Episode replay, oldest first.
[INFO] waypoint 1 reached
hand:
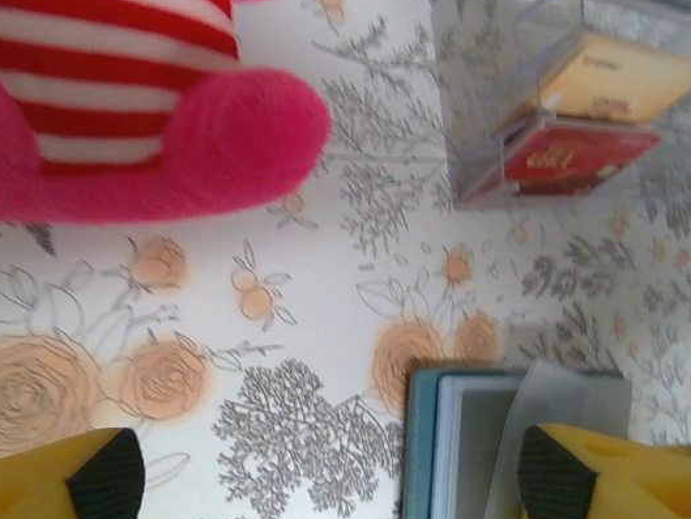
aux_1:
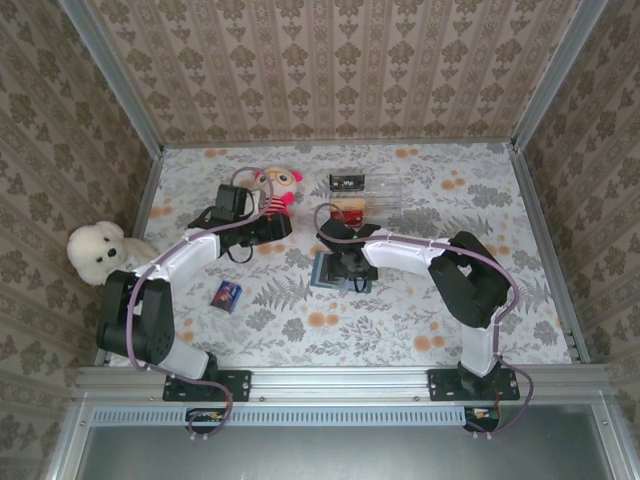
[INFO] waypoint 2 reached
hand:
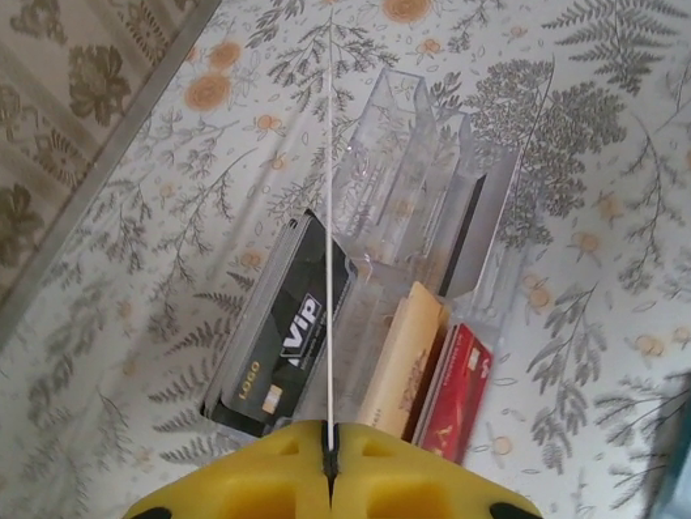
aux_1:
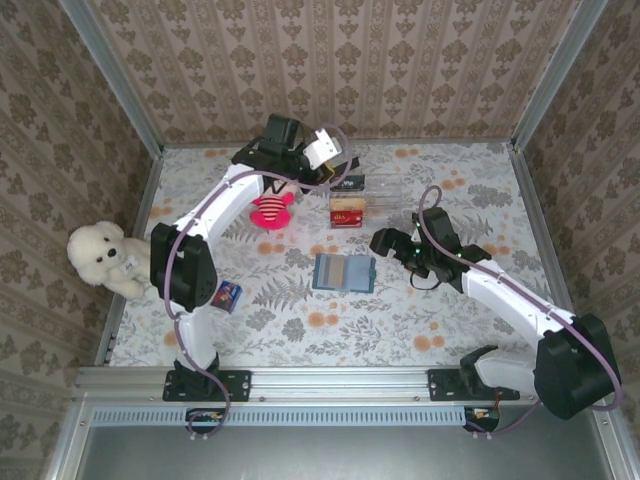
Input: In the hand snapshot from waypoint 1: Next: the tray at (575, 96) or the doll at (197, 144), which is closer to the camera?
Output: doll
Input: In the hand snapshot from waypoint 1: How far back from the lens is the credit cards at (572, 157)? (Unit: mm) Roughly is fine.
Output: 238
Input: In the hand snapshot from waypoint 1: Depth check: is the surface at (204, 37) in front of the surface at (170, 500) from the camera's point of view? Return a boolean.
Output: True
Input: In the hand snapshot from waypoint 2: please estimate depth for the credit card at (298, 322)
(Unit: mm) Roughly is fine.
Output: 221
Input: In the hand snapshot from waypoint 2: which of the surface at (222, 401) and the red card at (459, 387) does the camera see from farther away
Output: red card at (459, 387)
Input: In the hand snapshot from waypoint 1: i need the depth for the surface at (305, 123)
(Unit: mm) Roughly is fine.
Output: 119
